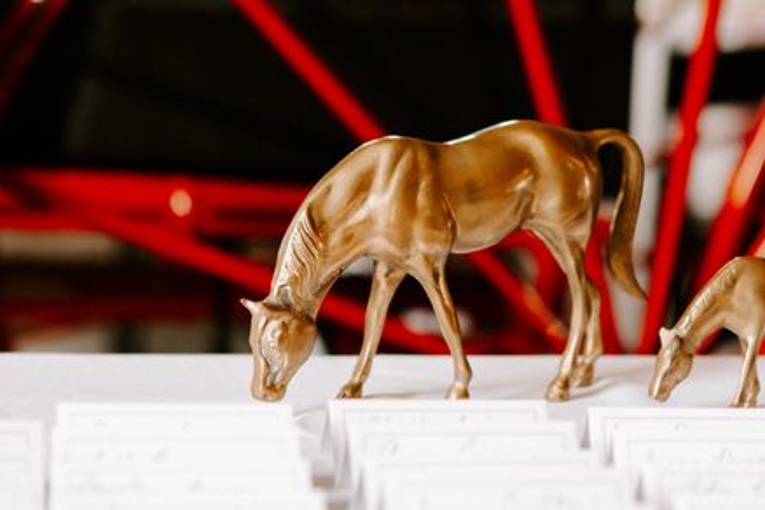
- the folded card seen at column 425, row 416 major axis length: 0.090 m
